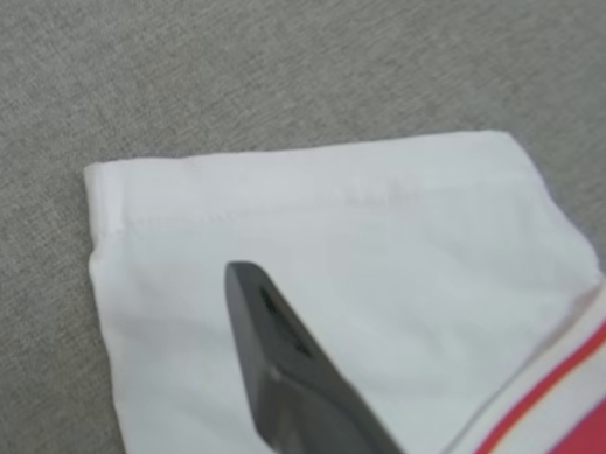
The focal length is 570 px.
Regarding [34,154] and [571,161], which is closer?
[34,154]

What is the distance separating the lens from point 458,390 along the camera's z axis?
161 mm

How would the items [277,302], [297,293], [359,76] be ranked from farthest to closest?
[359,76], [297,293], [277,302]

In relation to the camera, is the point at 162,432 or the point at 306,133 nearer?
the point at 162,432

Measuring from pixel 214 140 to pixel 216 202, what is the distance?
0.017 meters

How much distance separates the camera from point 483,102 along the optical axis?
0.189 meters

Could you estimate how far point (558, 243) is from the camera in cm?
17.5

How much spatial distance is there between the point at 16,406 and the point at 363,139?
0.115 meters

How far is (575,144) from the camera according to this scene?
199 millimetres

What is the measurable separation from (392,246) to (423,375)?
0.033 meters

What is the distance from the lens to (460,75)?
18.8 cm

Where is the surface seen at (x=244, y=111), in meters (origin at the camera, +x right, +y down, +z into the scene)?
(-0.015, -0.031, 0.156)

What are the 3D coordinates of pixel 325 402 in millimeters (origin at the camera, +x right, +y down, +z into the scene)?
(3, 23, 79)

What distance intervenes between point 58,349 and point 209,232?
0.153 feet

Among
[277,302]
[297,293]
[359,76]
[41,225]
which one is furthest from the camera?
[359,76]

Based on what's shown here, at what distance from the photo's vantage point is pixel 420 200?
166 millimetres

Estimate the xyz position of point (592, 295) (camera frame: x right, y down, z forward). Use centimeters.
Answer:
(7.4, 1.9, 17.7)

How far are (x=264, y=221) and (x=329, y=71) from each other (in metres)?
0.050

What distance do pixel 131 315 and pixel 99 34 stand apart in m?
0.076

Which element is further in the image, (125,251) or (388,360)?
(388,360)

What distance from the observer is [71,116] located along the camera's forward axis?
136 millimetres

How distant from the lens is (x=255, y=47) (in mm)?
162

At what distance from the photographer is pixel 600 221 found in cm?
19.6
